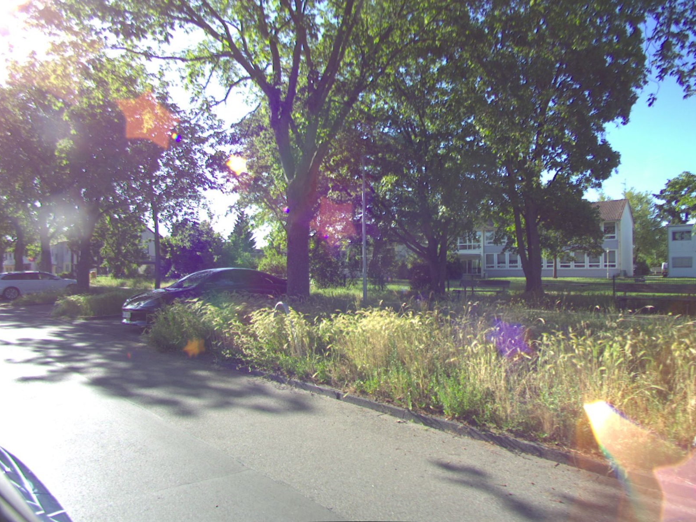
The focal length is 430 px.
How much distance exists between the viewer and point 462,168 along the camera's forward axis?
13389 millimetres

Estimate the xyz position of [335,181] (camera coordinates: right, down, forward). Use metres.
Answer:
(-0.51, -3.15, 17.74)

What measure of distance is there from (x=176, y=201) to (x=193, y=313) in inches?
632

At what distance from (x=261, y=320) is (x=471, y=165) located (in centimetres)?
883

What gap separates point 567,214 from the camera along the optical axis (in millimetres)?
13116

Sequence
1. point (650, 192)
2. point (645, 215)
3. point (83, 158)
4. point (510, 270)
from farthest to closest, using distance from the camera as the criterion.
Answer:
1. point (650, 192)
2. point (645, 215)
3. point (510, 270)
4. point (83, 158)

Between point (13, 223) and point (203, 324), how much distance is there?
113 ft

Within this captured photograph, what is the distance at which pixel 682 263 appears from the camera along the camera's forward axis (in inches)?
2034

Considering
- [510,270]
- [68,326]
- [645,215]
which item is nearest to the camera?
[68,326]

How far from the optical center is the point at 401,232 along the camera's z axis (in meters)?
19.7

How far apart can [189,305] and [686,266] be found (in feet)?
201

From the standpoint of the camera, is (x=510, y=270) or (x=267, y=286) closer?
(x=267, y=286)

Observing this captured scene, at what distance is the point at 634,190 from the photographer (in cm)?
7152

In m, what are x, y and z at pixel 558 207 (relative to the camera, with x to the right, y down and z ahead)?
(6.71, -1.65, 13.55)

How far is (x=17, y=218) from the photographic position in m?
33.7

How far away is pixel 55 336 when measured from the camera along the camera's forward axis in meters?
10.5

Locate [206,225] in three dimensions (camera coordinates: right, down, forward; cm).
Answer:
(-1102, -269, 3440)

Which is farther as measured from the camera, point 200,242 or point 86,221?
point 200,242

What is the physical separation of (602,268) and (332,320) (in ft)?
191

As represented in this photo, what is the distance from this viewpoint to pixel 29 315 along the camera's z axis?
1604cm

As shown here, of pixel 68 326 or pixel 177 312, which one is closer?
pixel 177 312

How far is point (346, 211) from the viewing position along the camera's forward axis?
1970 centimetres

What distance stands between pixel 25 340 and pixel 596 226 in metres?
15.0
